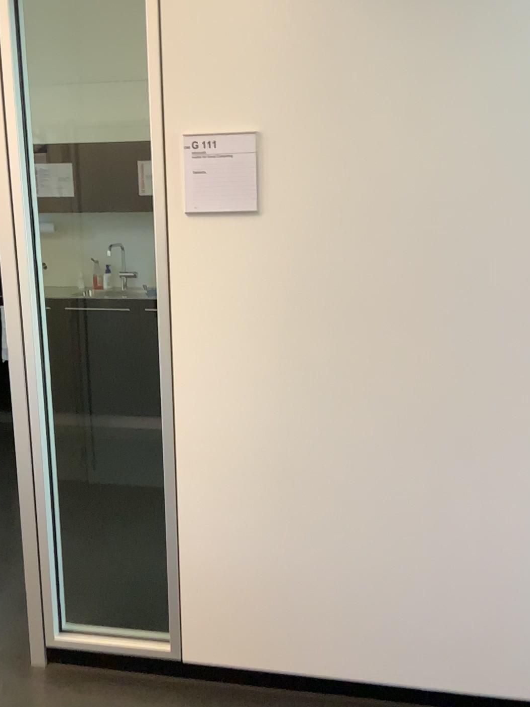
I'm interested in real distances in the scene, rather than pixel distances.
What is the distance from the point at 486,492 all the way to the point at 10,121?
1.71 m

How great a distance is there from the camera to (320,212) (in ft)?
7.32

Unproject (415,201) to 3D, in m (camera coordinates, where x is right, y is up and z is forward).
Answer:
(0.40, 0.41, 2.18)

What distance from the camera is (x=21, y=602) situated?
294cm

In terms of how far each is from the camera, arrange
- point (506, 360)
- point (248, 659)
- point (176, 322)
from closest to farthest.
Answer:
point (506, 360) → point (176, 322) → point (248, 659)

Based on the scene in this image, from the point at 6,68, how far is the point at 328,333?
1.18 m

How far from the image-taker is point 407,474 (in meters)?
2.34

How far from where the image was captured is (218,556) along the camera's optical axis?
2498 mm

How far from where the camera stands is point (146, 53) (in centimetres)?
222

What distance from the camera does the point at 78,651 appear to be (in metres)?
2.65

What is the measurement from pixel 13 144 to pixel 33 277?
0.39m

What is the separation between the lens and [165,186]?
7.54ft

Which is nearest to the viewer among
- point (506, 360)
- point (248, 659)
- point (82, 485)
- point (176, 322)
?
point (506, 360)

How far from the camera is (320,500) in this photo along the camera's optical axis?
2400 mm

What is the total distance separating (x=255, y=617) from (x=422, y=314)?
1077 mm

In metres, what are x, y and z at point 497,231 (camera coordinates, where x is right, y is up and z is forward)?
(0.61, 0.32, 2.16)

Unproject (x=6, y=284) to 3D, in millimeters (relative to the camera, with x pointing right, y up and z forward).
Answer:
(-781, 208, 2412)

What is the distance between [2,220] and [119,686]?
1.49 metres

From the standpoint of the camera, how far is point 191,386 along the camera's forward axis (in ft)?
7.89

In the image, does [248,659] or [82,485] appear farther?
[82,485]

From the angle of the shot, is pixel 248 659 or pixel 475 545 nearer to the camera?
pixel 475 545

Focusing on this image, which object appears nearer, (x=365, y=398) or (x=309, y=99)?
(x=309, y=99)

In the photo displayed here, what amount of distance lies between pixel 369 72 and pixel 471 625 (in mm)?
1592
